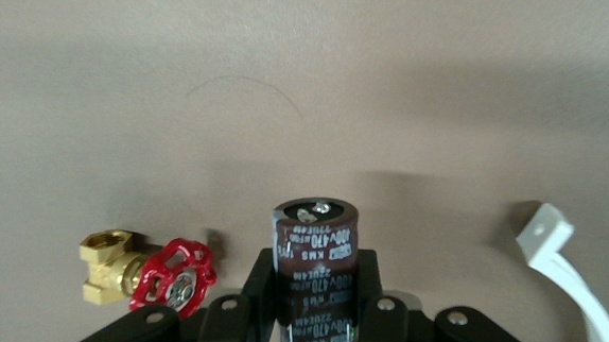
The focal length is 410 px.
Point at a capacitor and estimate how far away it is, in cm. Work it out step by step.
Pixel: (314, 228)
Edge pixels: (277, 289), (354, 289)
Span in the image = 354 - 277 = 77 px
Real span ≈ 2.6 cm
Distance from the camera = focal length × real span / span in the image = 410 × 2.6 / 77 = 13.8 cm
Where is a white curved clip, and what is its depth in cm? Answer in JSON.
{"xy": [541, 241], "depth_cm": 18.6}
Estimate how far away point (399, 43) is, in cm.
20.3
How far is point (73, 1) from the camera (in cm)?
22.3
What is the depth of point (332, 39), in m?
0.207
